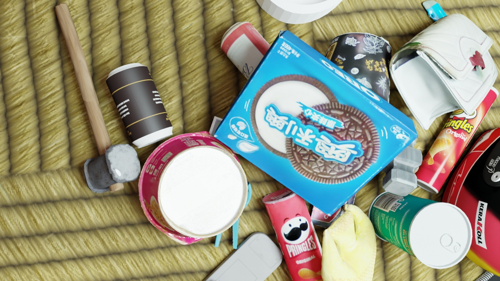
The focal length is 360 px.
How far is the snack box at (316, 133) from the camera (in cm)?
54.9
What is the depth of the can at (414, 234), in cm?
60.8
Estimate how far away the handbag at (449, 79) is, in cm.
59.5
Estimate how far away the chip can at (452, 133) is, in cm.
66.4
